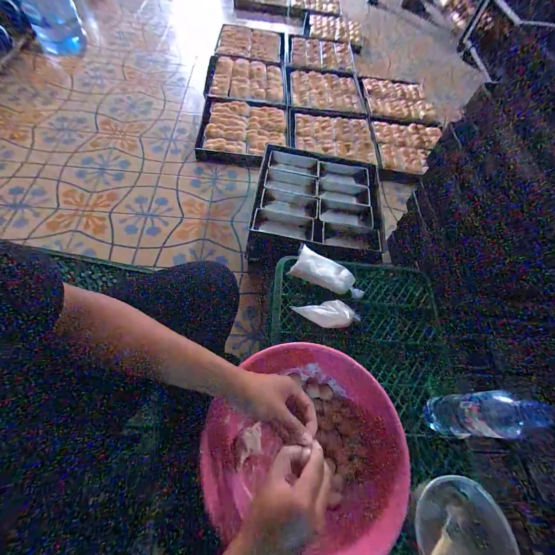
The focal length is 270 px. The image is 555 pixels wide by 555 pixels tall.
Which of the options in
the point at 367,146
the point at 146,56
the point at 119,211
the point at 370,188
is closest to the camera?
the point at 370,188

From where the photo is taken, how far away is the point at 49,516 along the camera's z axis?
267 millimetres

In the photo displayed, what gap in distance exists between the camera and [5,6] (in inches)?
63.27

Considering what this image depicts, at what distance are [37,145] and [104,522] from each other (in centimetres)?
180.1

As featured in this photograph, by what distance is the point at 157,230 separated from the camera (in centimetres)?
111.2

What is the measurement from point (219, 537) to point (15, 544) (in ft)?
0.62

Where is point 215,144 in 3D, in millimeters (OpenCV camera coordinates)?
(-299, -637, 1281)

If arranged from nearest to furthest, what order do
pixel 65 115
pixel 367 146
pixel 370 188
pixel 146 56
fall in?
pixel 370 188 → pixel 367 146 → pixel 65 115 → pixel 146 56

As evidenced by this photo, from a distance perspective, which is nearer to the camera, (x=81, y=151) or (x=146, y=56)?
(x=81, y=151)

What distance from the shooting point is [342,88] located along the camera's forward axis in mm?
1582

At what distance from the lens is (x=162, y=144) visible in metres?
1.33

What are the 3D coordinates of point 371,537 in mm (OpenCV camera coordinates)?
(130, 359, 370)

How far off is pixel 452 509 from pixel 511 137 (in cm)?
85.1

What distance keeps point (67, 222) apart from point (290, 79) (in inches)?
53.34

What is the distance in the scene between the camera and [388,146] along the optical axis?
1407mm

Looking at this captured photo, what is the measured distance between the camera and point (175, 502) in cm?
31.6

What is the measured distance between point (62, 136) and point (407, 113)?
74.94 inches

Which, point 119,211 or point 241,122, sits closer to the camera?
point 119,211

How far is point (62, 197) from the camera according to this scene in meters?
1.17

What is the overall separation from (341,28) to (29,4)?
2120 millimetres

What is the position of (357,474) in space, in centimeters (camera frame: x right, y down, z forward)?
(13.2, 32.3, 43.9)

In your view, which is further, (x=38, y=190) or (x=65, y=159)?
(x=65, y=159)

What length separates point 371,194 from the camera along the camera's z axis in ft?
3.32
